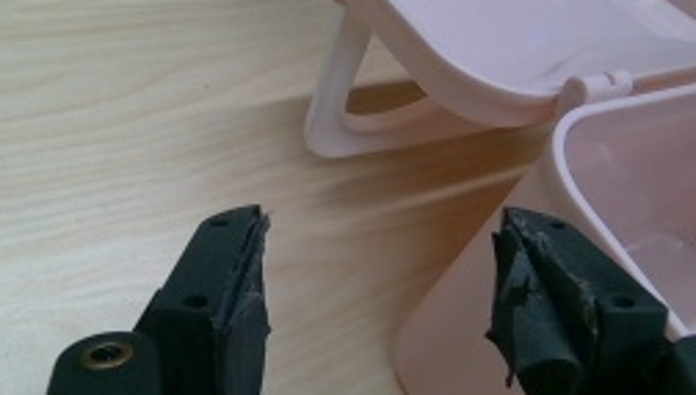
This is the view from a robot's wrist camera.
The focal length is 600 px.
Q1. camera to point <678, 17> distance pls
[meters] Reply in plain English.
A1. It's 0.295 m away.

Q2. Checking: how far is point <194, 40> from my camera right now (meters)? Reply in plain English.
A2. That's 0.318 m.

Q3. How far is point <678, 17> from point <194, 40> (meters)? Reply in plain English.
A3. Just about 0.241 m.

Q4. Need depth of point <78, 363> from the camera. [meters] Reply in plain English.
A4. About 0.068 m.

